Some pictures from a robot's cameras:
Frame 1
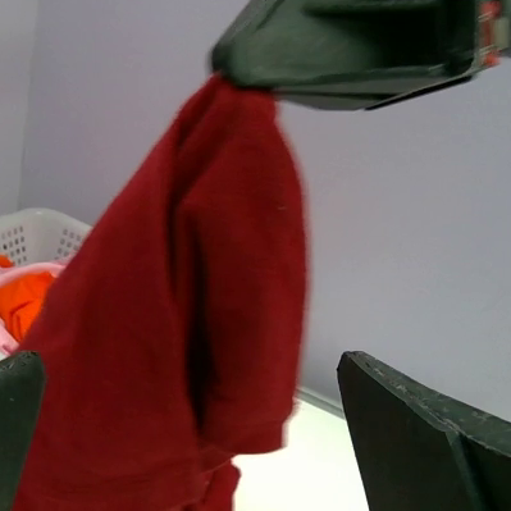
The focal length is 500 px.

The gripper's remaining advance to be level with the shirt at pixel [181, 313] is 2.1 centimetres.
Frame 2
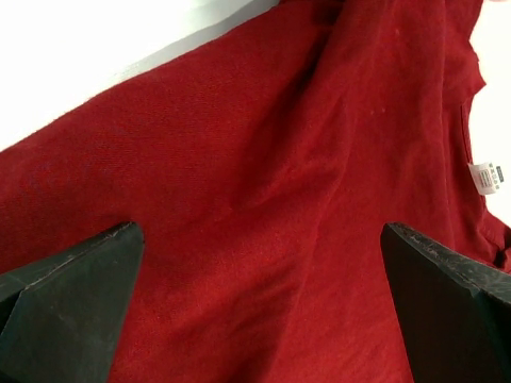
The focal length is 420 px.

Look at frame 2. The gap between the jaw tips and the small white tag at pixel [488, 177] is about 22.0 centimetres.
